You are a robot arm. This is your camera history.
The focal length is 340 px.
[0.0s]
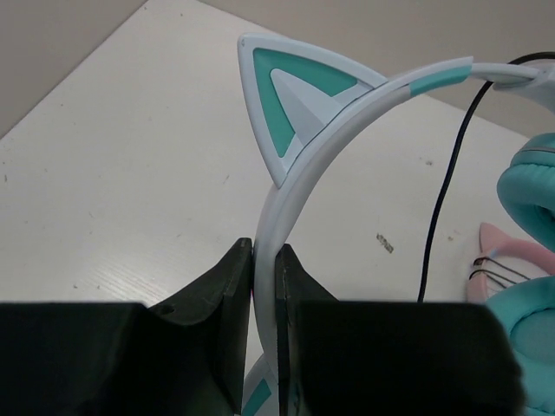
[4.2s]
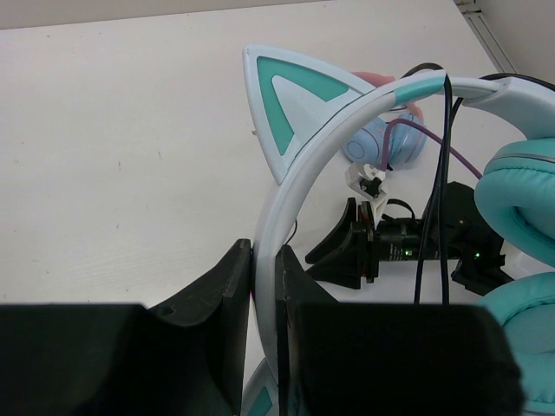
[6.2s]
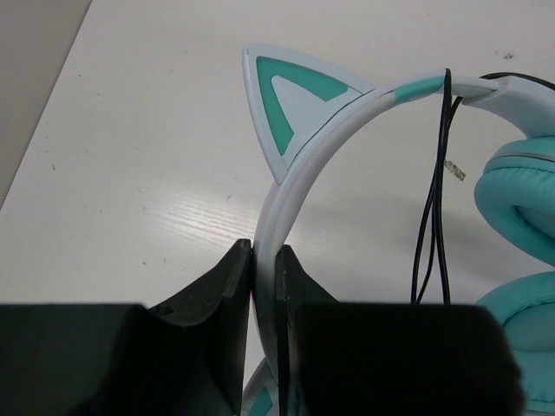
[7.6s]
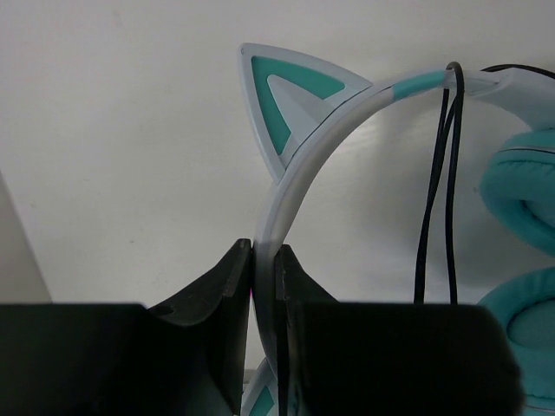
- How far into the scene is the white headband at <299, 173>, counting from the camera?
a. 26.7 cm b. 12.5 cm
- b. 12.5 cm
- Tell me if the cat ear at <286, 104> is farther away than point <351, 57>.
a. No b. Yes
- a. No
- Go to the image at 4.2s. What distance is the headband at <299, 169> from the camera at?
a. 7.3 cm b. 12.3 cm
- b. 12.3 cm
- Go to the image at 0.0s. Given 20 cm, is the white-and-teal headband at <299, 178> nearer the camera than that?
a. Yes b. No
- a. Yes
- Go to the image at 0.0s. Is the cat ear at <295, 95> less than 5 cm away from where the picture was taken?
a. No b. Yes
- a. No
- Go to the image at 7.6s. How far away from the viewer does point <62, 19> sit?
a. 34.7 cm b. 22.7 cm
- a. 34.7 cm
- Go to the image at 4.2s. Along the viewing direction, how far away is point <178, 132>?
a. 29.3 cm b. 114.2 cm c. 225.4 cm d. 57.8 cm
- d. 57.8 cm
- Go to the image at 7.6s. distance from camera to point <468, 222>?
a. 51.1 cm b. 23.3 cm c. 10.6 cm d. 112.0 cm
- b. 23.3 cm
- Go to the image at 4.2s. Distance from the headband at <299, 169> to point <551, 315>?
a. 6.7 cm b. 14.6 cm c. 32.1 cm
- b. 14.6 cm
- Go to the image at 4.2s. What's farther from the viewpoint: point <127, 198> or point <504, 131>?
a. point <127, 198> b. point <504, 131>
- b. point <504, 131>
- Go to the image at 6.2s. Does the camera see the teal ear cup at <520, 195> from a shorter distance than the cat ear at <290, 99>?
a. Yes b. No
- b. No
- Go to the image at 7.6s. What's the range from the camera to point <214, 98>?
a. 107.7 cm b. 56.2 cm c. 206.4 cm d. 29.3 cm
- d. 29.3 cm
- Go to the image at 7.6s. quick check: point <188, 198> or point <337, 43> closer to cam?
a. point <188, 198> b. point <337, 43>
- b. point <337, 43>
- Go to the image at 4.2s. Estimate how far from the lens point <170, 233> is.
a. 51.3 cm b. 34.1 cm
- a. 51.3 cm
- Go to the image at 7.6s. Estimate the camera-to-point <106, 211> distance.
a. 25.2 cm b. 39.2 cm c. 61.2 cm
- b. 39.2 cm
